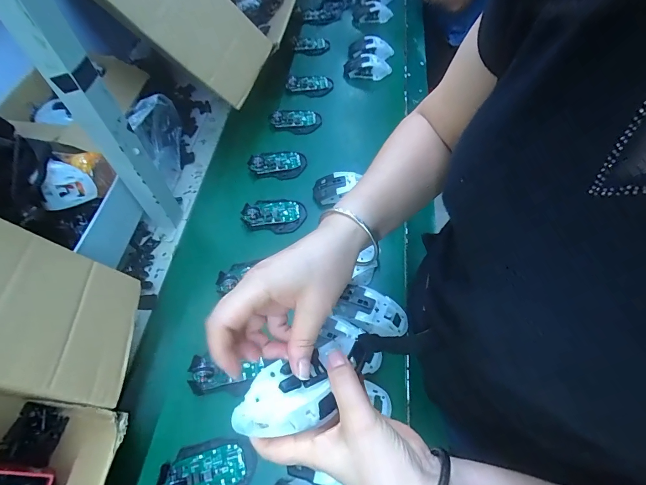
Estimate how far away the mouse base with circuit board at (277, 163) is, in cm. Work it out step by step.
Opposite edges: (248, 165), (306, 165)
Real size ≈ 11.9 cm
Size in pixels = 306 - 248 = 58 px
Focal length ≈ 350 px
Distance from the camera = focal length · real size / size in pixels = 350 · 11.9 / 58 = 71.8 cm
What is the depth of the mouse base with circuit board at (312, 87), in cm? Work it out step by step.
Opposite edges: (285, 86), (333, 86)
Real size ≈ 11.8 cm
Size in pixels = 333 - 285 = 48 px
Distance from the camera = focal length · real size / size in pixels = 350 · 11.8 / 48 = 86.0 cm
